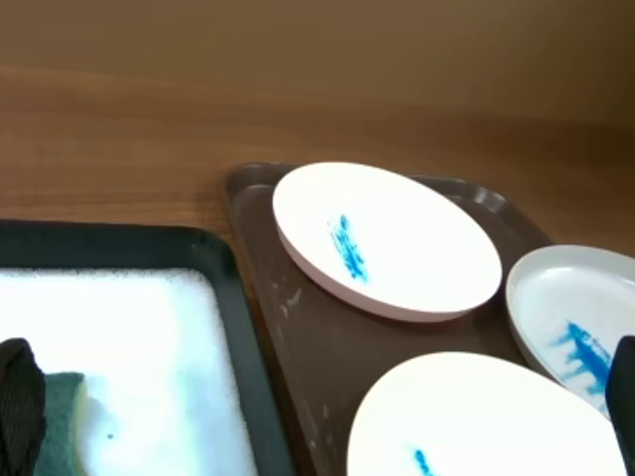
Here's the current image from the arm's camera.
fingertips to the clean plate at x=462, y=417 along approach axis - 15.2 cm.
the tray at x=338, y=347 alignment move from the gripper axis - 0.8 cm right and 18.0 cm down.
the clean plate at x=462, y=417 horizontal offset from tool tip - 7.7 cm right.
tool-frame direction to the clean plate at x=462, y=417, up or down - Down.
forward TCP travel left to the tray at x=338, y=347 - 19.3 cm.
